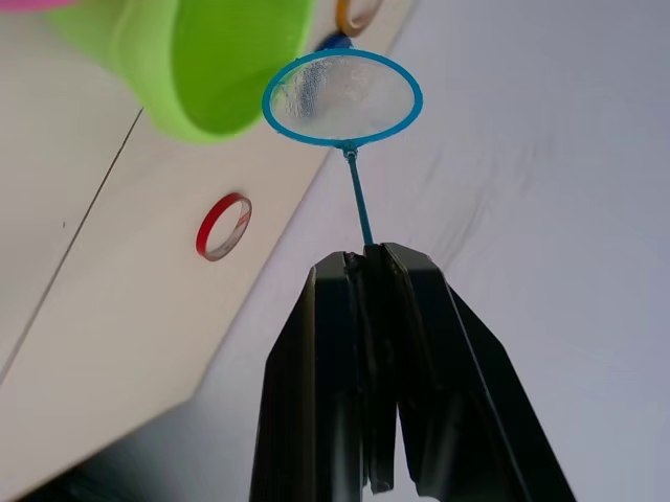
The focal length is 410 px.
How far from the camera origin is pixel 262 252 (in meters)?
0.642

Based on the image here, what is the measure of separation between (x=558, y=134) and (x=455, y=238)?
209 mm

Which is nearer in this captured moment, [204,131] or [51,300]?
[204,131]

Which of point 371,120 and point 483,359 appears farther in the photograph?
point 371,120

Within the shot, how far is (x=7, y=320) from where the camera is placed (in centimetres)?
28.6

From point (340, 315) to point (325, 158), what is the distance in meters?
0.604

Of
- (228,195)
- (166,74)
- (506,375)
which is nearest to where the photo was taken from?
(506,375)

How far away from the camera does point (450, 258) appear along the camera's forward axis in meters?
0.616

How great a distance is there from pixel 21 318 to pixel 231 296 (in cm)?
35.0

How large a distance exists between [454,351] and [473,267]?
57.9 cm

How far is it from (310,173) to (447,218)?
0.717 feet

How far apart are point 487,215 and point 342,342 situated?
0.591 metres

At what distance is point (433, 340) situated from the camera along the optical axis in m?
0.062

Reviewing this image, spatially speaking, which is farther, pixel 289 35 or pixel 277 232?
pixel 277 232

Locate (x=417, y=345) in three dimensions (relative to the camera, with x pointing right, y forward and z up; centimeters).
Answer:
(1.3, 6.3, -1.5)

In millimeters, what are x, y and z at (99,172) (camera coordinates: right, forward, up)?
(-161, 278, 52)

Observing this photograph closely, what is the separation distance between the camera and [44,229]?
267 millimetres

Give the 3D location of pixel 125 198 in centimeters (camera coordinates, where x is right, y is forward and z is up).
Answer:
(-16.1, 31.2, 3.8)

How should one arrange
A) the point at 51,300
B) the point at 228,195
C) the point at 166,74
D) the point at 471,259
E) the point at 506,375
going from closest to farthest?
the point at 506,375
the point at 166,74
the point at 51,300
the point at 228,195
the point at 471,259

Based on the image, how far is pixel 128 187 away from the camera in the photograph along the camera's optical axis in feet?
1.015

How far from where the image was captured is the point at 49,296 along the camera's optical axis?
0.307 m

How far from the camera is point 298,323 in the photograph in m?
0.068

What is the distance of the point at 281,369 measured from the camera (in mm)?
63
